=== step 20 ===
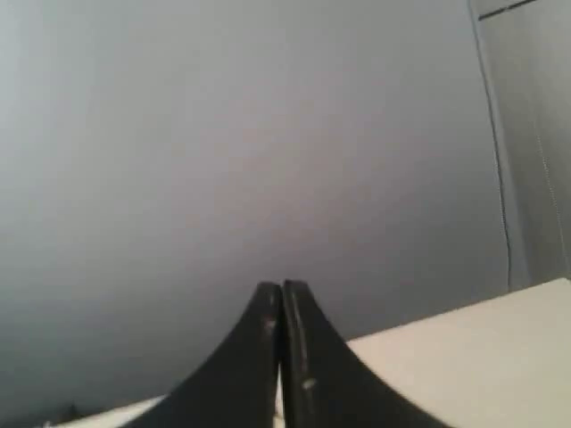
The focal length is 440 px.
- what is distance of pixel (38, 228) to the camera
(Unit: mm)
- Roughly 725 mm
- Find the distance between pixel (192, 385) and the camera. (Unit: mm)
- Roughly 70 mm
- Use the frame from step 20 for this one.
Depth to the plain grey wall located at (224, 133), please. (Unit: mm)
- Roughly 713 mm
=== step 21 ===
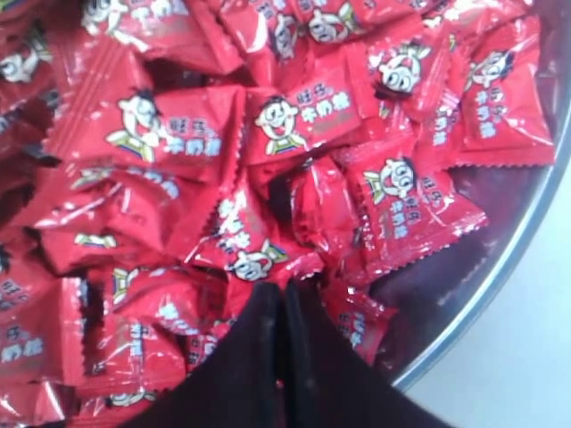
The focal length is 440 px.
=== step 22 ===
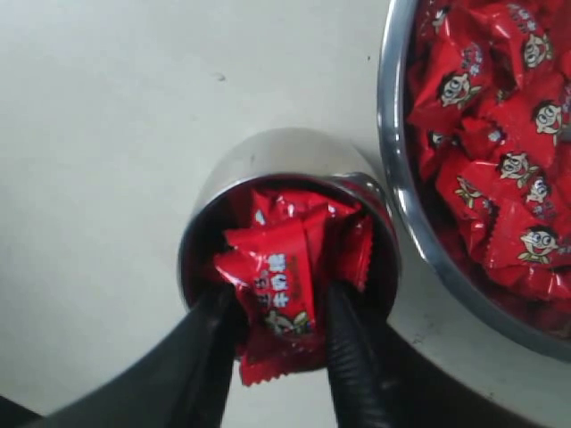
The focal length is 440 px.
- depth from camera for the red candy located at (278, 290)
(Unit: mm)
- Roughly 118 mm
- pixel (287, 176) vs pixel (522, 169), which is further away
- Pixel (522, 169)
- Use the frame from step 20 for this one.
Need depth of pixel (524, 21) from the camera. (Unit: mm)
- Roughly 710 mm
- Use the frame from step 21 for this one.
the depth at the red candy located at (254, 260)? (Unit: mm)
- Roughly 124 mm
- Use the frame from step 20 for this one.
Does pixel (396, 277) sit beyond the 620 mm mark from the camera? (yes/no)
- Yes
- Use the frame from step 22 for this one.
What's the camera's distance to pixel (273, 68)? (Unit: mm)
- Roughly 190 mm
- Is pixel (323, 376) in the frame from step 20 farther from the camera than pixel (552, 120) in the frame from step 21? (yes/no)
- No
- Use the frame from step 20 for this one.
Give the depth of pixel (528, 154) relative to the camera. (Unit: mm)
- Roughly 783 mm
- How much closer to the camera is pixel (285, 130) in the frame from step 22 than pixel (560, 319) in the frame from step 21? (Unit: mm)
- 31 mm
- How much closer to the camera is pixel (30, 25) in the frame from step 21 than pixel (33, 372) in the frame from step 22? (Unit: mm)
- 151 mm
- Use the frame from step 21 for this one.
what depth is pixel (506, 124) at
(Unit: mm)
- Roughly 133 mm
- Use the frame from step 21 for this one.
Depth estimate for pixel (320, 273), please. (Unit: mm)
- Roughly 136 mm
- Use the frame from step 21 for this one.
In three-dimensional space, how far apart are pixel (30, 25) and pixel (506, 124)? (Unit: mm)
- Roughly 128 mm
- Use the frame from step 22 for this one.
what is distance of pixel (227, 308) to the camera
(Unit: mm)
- Roughly 100 mm
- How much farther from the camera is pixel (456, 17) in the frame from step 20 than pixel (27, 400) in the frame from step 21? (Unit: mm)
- 586 mm
